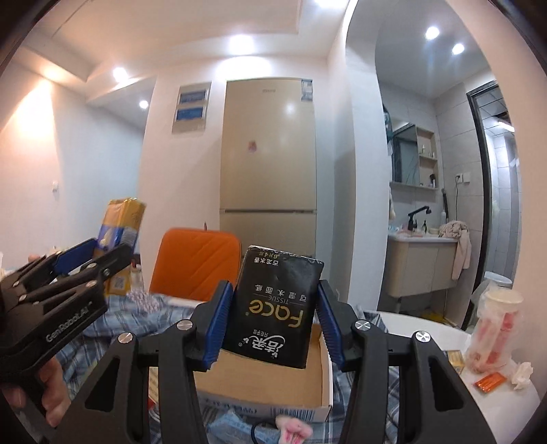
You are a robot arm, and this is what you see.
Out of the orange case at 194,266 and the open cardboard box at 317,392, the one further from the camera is the orange case.
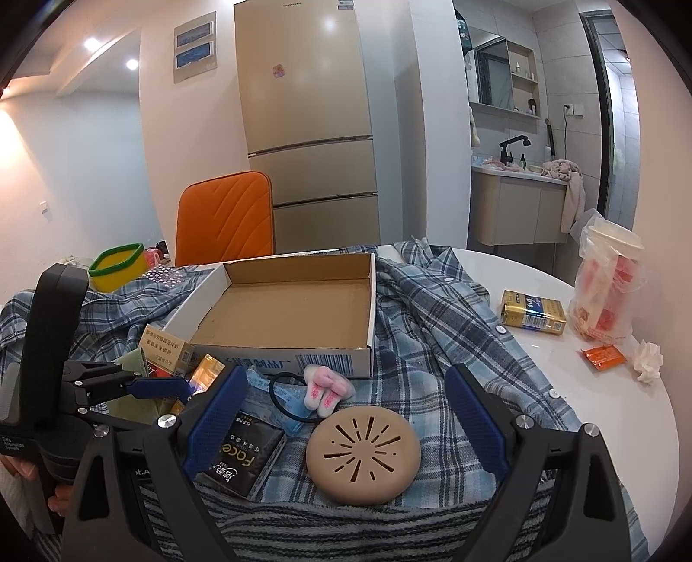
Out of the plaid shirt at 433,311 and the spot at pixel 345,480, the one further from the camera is the plaid shirt at 433,311.
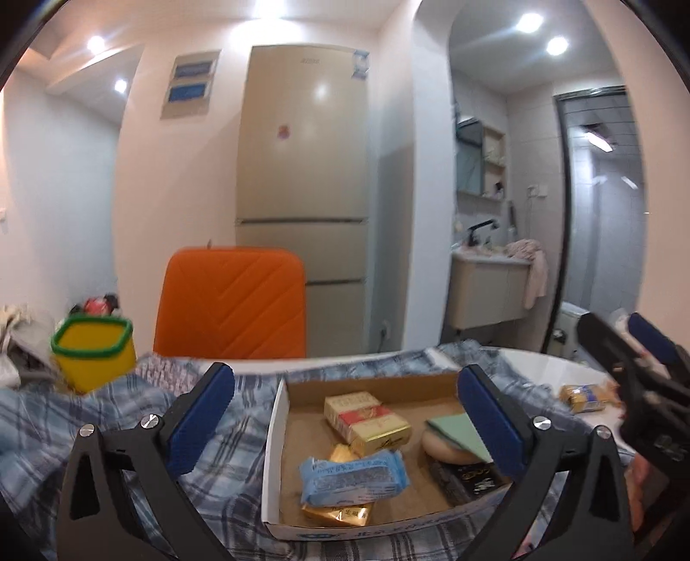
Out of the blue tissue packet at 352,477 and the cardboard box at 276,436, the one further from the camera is the cardboard box.
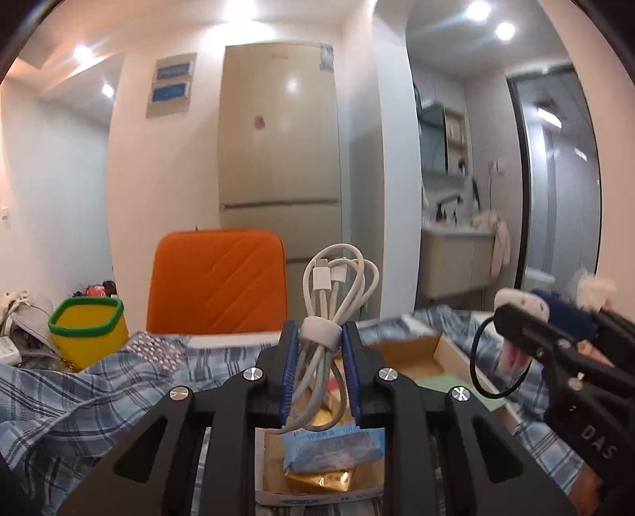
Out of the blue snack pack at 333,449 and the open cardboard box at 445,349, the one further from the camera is the open cardboard box.
